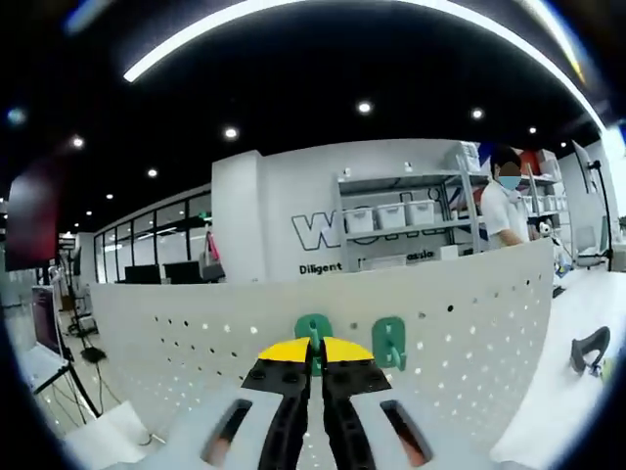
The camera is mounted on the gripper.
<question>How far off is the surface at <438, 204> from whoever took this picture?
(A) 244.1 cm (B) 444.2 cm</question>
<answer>(A)</answer>
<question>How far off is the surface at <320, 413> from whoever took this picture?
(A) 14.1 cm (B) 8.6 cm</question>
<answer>(A)</answer>
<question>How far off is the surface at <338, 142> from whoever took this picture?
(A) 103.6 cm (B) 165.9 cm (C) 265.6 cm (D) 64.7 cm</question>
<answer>(C)</answer>
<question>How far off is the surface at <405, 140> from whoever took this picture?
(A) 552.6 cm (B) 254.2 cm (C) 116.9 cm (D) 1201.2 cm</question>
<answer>(B)</answer>
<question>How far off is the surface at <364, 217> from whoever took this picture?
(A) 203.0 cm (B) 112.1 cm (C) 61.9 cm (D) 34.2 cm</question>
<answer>(A)</answer>
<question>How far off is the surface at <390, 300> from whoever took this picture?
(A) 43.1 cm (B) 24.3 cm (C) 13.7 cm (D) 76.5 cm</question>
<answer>(C)</answer>
